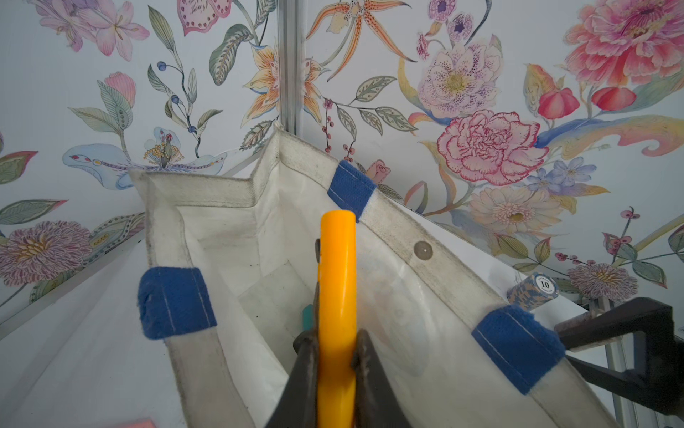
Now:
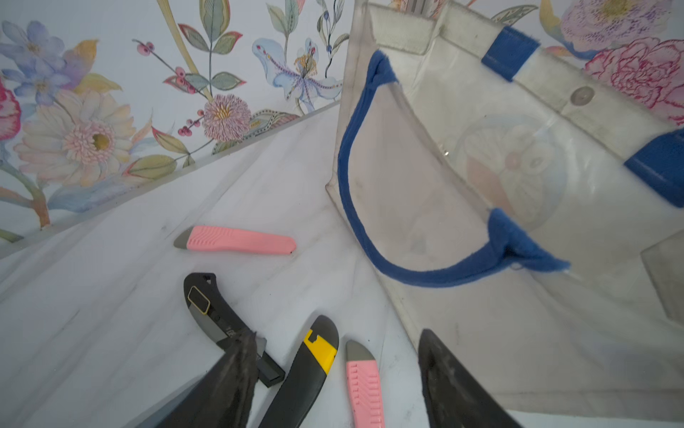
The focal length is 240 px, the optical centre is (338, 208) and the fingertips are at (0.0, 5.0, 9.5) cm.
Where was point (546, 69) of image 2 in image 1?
[387, 213]
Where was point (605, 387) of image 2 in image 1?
out of view
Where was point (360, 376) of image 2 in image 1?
out of view
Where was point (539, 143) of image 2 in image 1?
[397, 294]
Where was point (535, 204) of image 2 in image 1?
[408, 354]
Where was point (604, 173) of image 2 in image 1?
[458, 338]
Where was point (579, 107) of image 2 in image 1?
[423, 261]
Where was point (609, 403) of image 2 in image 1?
out of view
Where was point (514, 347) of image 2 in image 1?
out of view
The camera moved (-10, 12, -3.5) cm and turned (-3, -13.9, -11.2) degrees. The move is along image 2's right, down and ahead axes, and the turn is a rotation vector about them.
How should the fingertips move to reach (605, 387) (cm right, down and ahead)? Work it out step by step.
Match in image 1: out of view, so can't triangulate
Estimated depth ≈ 13.1 cm
Right of the camera ≈ 14.6 cm
Down from the camera ≈ 9.1 cm
From the fingertips = (right, down, depth) − fingertips = (14.6, 9.1, 13.1) − (0.0, 5.0, 9.5) = (14.6, 4.1, 3.6) cm
Between the fingers? no
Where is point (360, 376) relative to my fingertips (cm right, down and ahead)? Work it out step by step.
Match in image 1: out of view, so can't triangulate
Estimated depth ≈ 25.5 cm
Right of the camera ≈ 2.3 cm
Down from the camera ≈ 16.7 cm
From the fingertips = (right, down, depth) − fingertips = (2.3, 16.7, 25.5) − (0.0, 5.0, 9.5) = (2.3, 11.7, 16.0) cm
Between the fingers? no
